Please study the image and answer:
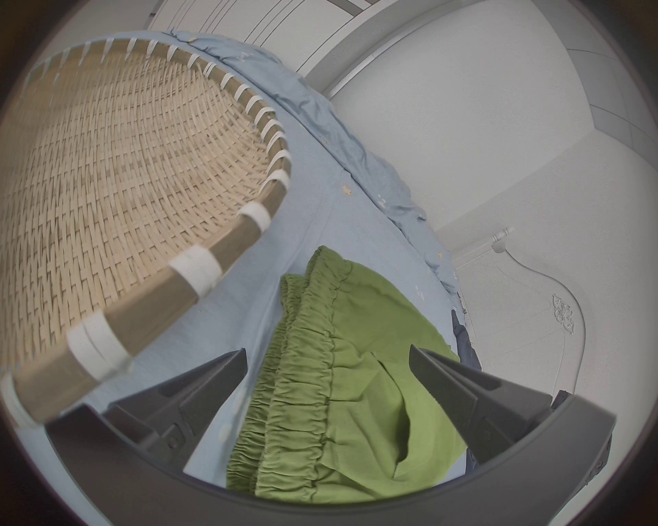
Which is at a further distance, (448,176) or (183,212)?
(448,176)

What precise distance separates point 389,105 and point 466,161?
31.11 inches

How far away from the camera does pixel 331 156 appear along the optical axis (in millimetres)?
424

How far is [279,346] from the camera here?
103 mm

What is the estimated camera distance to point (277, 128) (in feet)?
0.342

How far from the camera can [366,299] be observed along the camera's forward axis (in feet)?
0.528

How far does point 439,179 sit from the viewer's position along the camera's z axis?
51.36 inches

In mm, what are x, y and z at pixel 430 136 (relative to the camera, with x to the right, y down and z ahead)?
(801, -1001, 1094)

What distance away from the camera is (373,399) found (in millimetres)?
98

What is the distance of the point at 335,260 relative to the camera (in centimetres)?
13.9

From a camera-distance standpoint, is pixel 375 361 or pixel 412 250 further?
pixel 412 250

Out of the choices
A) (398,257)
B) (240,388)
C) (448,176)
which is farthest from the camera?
(448,176)

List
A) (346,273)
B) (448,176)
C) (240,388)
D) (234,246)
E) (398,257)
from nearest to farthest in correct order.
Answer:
(234,246)
(240,388)
(346,273)
(398,257)
(448,176)

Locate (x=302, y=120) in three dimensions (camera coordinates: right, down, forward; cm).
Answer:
(-7.0, -37.7, 38.7)

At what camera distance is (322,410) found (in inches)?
3.03

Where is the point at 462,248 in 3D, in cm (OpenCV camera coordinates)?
(106.8, -12.2, 121.3)

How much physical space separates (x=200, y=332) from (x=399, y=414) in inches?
5.94

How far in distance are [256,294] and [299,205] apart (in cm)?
13.2

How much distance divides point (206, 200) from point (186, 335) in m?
0.089

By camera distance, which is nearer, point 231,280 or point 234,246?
point 234,246

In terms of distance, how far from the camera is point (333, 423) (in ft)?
0.240

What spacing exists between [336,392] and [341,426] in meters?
0.019

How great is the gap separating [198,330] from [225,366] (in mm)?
34
